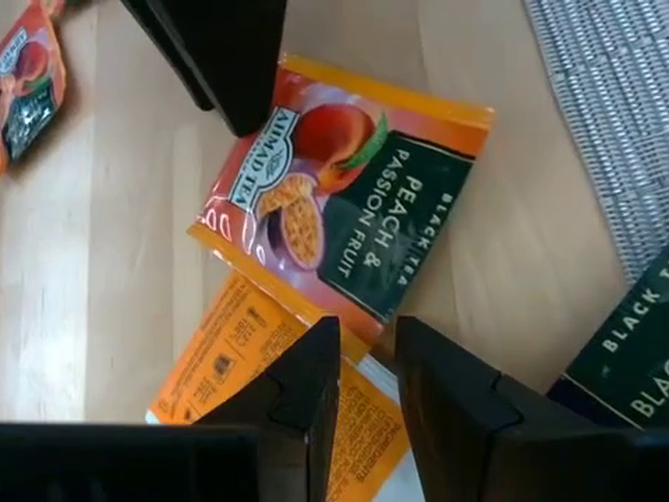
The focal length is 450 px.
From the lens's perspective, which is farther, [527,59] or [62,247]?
[62,247]

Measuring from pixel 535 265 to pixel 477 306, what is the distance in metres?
0.015

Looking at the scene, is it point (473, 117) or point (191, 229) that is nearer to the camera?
point (473, 117)

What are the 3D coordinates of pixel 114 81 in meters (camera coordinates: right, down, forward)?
(-0.092, -0.071, 0.187)

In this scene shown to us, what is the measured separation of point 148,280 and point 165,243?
15 mm

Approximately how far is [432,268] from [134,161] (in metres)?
0.126

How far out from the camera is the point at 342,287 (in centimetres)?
11.5

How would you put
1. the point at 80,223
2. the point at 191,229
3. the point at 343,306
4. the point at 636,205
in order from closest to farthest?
1. the point at 636,205
2. the point at 343,306
3. the point at 191,229
4. the point at 80,223

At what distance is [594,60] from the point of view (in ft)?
0.321

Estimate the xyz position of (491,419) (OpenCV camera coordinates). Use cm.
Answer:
(2.2, 2.4, 6.3)

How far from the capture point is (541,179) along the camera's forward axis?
0.326 ft

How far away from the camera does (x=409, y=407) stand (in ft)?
0.306

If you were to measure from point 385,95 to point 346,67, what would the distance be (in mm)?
19

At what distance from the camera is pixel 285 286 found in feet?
0.404

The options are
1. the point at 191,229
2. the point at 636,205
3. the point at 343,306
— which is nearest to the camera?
the point at 636,205

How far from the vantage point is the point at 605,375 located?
0.082 metres

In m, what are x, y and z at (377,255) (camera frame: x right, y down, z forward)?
(0.011, 0.001, 0.112)

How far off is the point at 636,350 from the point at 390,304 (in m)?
0.049

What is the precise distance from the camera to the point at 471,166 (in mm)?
105

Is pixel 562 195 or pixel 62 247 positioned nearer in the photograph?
pixel 562 195

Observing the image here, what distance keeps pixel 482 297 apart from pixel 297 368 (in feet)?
0.159

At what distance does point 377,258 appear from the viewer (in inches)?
4.41

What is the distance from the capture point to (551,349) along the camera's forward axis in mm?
92
